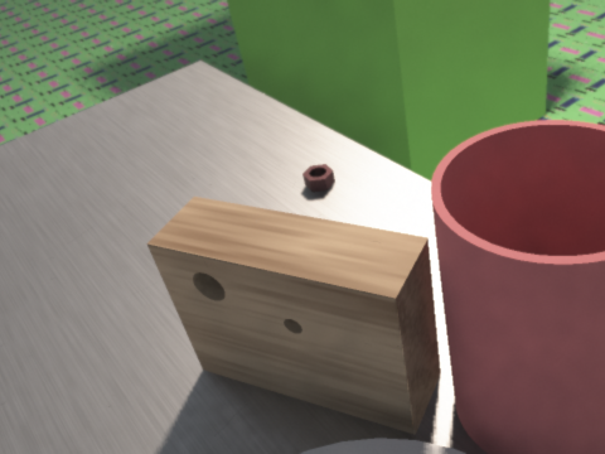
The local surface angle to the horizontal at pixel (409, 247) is 0 degrees.
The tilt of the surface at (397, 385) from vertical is 0 degrees.
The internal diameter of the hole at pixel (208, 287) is 1.7cm.
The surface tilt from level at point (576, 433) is 88 degrees.
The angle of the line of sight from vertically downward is 53 degrees.
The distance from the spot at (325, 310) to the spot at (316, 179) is 20.1cm.
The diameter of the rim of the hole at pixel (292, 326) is 0.9cm.
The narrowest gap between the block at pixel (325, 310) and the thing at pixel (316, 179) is 12.4cm.
